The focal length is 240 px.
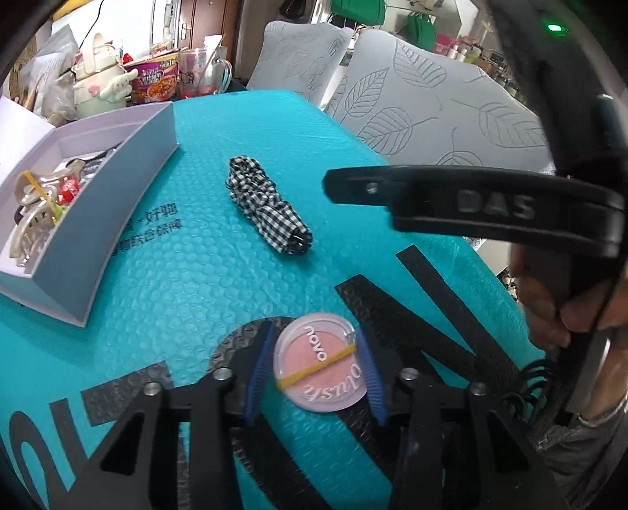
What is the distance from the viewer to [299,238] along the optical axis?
0.497 feet

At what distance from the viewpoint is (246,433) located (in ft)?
0.314

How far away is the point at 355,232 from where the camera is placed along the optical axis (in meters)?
0.187

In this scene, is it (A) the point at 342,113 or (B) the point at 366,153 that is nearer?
(B) the point at 366,153

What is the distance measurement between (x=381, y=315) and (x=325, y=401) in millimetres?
67

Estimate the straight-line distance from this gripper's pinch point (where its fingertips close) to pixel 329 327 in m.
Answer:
0.010

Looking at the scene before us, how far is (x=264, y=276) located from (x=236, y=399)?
90mm

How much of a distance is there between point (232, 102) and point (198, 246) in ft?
0.882

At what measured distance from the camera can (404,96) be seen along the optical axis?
1.081 ft

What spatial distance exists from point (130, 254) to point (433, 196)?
184 mm

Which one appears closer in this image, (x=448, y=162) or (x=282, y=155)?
(x=282, y=155)

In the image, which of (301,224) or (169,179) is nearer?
(301,224)

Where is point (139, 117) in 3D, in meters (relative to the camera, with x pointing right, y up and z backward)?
(-0.194, 0.166, -0.179)

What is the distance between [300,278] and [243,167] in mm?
96

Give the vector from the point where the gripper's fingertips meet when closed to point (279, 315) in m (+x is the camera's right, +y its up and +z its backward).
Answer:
(-0.019, 0.005, -0.008)

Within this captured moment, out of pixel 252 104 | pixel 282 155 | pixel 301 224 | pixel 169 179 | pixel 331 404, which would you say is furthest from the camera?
pixel 252 104

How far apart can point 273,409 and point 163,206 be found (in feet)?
0.565

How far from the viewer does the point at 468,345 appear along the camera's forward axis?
0.465ft

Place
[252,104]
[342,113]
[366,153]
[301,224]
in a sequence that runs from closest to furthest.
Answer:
[301,224] < [366,153] < [252,104] < [342,113]

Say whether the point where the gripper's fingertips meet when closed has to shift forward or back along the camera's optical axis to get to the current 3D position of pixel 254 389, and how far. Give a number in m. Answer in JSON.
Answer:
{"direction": "back", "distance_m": 0.054}

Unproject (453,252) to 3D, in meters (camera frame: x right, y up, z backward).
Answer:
(0.128, 0.011, -0.191)

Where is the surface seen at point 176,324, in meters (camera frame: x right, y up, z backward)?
(-0.079, -0.034, -0.121)

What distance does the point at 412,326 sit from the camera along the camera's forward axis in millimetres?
148

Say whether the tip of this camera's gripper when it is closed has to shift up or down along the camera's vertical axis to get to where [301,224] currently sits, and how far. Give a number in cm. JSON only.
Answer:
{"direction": "up", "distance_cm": 6.1}

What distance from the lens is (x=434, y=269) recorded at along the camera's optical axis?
0.585 ft

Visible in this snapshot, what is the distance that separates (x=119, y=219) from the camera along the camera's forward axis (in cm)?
14.1

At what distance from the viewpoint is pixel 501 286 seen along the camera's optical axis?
0.572 ft
